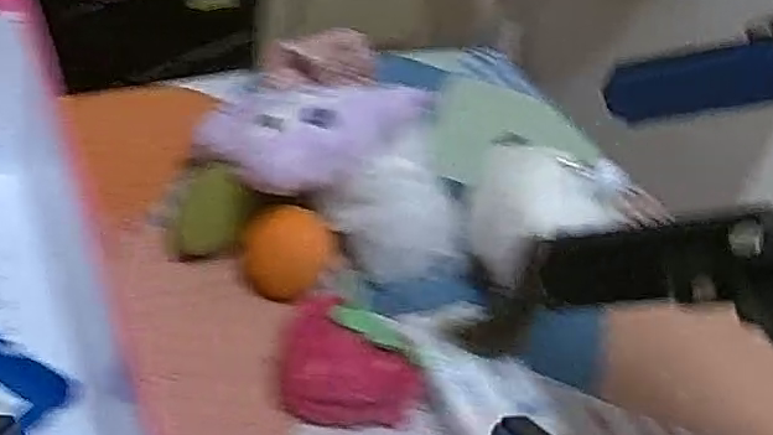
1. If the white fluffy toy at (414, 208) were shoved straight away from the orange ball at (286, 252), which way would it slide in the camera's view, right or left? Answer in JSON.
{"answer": "right"}
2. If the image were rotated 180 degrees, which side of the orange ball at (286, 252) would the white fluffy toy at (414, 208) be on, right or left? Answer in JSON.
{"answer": "left"}
